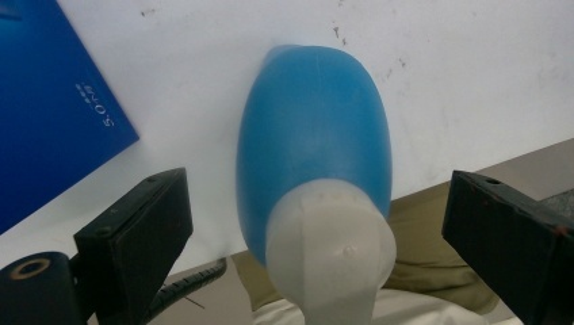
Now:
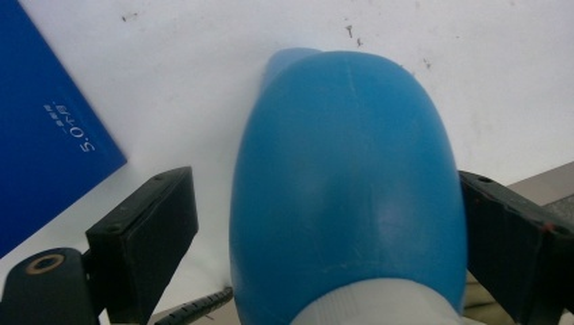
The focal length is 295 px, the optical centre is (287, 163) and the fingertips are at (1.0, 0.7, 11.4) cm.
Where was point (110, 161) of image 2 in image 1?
[124, 138]
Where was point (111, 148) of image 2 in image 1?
[126, 125]
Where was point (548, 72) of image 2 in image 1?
[505, 75]
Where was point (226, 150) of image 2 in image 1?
[227, 133]
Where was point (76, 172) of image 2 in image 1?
[99, 143]
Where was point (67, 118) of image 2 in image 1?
[92, 97]
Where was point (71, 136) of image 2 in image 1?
[95, 112]
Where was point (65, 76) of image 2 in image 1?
[89, 61]
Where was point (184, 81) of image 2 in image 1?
[192, 70]
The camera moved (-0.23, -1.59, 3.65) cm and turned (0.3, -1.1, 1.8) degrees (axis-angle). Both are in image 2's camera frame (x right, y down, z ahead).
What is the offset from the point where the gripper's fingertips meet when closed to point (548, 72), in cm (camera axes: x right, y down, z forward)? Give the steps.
Same point in image 1: (505, 75)
Lens distortion: small
Without the rotation = (505, 75) rotated by (-0.3, 1.1, -1.8) degrees = (511, 68)
Parallax in x = 511 - 548 = -37 px
Pixels from centre = 511 - 287 = 224 px
Depth = (focal length * move right - pixels from centre * move ahead) / parallax = (295 * (-0.23) - 224 * 3.65) / (-37) = (-67.85 - 817.6) / (-37) = -885.45 / (-37) = 23.9 cm
Right of the camera ~ 21.4 cm
Down from the camera ~ -7.4 cm
Offset = (right, down, depth) - fingertips = (21.4, -7.4, 23.9) - (1.0, 0.7, 11.4) = (20.4, -8.1, 12.5) cm
Would the fingertips close on that exact spot? no
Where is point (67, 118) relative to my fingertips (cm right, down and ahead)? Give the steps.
Same point in image 1: (92, 97)
Lens distortion: small
Without the rotation = (92, 97) rotated by (-0.3, 1.1, -1.8) degrees = (98, 105)
Parallax in x = 98 - 67 = 31 px
Pixels from centre = 98 - 287 = -189 px
Depth = (focal length * move right - pixels from centre * move ahead) / parallax = (295 * (-0.23) - (-189) * 3.65) / 31 = (-67.85 - (-689.85)) / 31 = 622 / 31 = 20.1 cm
Right of the camera ~ -15.2 cm
Down from the camera ~ -3.1 cm
Offset = (right, down, depth) - fingertips = (-15.2, -3.1, 20.1) - (1.0, 0.7, 11.4) = (-16.2, -3.8, 8.7) cm
Would the fingertips close on that exact spot? no
